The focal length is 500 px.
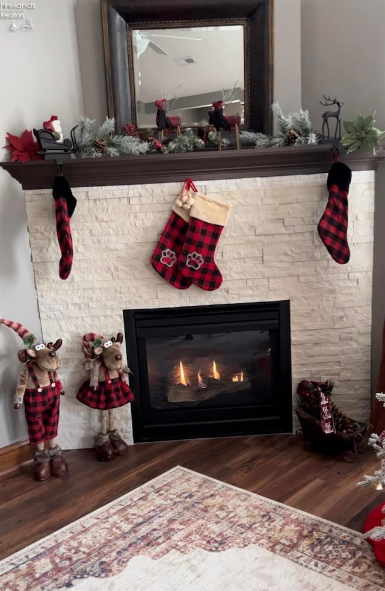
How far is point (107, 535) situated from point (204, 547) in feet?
1.20

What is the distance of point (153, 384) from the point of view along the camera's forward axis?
2.57 meters

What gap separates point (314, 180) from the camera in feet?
7.64

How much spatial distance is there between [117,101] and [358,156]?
3.82ft

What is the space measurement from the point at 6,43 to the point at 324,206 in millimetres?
1613

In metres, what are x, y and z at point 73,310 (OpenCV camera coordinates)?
(-0.57, 0.07, 2.41)

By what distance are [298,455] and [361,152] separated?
142 centimetres

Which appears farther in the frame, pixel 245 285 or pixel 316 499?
pixel 245 285

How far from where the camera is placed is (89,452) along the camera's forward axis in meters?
2.49

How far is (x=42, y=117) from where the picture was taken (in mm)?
2340

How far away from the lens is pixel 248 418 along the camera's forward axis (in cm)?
255

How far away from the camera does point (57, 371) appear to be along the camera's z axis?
2.43 meters

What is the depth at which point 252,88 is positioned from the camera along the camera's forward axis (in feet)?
8.00

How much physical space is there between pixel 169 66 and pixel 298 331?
4.71 feet

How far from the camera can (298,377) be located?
99.0 inches

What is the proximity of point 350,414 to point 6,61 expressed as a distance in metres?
2.34

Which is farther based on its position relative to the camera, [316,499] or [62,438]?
[62,438]

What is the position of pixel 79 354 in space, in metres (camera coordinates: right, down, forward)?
(-0.55, 0.29, 2.44)

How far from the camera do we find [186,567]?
1644 mm

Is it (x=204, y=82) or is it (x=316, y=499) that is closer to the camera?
(x=316, y=499)

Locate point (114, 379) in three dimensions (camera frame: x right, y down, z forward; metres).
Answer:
(-0.37, 0.39, 2.35)
